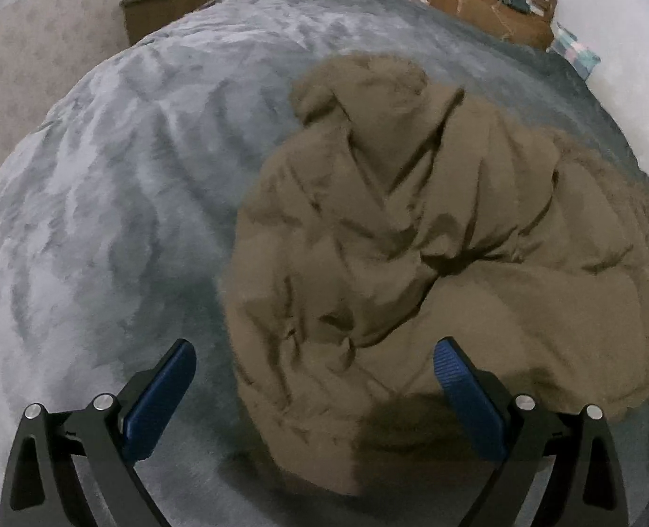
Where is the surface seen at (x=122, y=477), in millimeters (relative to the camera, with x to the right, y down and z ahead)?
(-40, 43, 36)

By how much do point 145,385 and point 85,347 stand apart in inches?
5.29

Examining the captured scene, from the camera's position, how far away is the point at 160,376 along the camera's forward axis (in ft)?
0.265

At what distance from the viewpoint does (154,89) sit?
316mm

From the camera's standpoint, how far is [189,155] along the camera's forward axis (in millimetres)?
255

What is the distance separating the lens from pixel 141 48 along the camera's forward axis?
1.356 feet

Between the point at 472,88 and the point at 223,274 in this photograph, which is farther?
the point at 472,88

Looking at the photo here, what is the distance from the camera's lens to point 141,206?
21.4 centimetres

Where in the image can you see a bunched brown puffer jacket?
[431,252]

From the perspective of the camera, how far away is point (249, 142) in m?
0.280

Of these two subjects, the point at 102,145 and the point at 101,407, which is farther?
the point at 102,145

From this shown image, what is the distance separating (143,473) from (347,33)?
2.708 ft

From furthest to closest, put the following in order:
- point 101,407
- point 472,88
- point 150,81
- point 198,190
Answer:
point 472,88 → point 150,81 → point 198,190 → point 101,407

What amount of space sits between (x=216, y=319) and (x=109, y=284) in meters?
0.091

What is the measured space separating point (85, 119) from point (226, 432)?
0.452 m

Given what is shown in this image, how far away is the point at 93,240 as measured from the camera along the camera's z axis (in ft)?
0.621

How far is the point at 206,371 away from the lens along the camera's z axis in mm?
167

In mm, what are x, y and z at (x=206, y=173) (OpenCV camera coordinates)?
(-110, -85, 247)
